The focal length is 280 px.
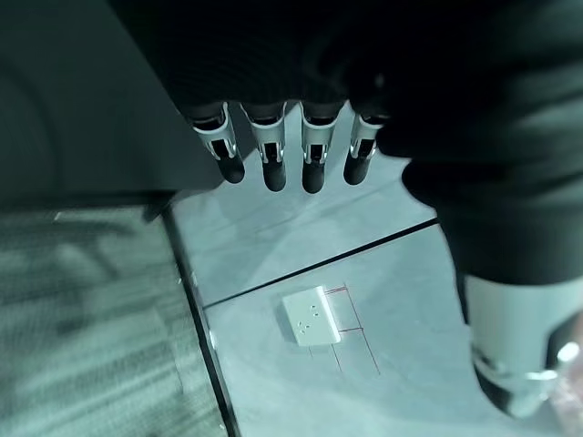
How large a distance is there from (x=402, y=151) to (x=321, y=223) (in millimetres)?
324

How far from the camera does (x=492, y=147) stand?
0.238 feet

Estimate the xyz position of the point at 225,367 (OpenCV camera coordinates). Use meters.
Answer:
(-0.156, 0.287, 0.621)

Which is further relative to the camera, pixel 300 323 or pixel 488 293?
pixel 300 323

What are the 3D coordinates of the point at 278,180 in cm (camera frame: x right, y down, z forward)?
(-1.3, -3.7, 19.5)

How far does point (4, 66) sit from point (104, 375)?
0.543 meters

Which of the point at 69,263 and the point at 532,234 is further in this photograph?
the point at 69,263

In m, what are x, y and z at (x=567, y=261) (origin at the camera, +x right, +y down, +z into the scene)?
(0.094, 0.009, 0.100)

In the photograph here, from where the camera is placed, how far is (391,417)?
1.204 ft

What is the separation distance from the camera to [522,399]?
0.549 feet

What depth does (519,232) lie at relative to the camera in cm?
9.5

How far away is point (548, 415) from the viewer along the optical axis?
10.27 inches

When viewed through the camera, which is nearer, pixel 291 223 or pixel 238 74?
pixel 238 74

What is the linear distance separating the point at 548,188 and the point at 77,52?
0.321 metres

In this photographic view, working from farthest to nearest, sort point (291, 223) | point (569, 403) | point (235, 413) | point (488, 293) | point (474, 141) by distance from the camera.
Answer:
point (235, 413) > point (291, 223) > point (569, 403) > point (488, 293) > point (474, 141)

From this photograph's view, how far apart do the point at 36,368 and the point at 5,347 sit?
5.9 cm

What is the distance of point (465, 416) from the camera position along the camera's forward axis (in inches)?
12.15

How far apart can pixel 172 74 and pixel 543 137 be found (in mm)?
98

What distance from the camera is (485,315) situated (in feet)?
0.478

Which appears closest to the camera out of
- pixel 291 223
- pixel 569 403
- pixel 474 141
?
pixel 474 141

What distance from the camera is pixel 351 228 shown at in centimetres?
38.5

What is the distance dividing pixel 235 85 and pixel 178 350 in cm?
70.3

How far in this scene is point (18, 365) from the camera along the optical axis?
1.554 feet
